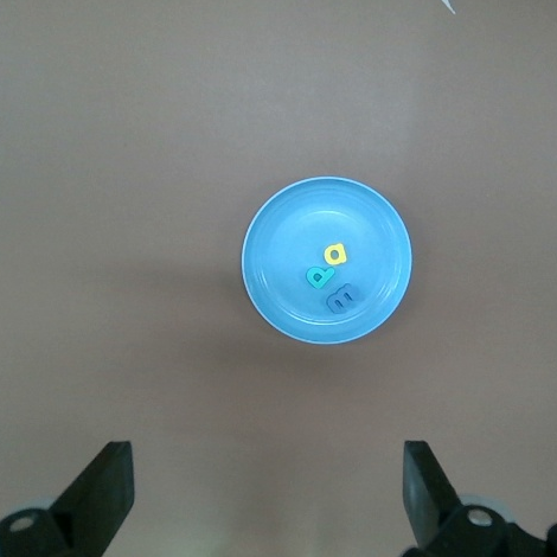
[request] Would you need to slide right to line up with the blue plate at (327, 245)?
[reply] Yes.
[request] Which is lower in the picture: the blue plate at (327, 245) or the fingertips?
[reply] The fingertips.
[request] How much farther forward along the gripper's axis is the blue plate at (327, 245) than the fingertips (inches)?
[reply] 15.3
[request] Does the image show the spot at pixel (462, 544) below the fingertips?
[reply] Yes.
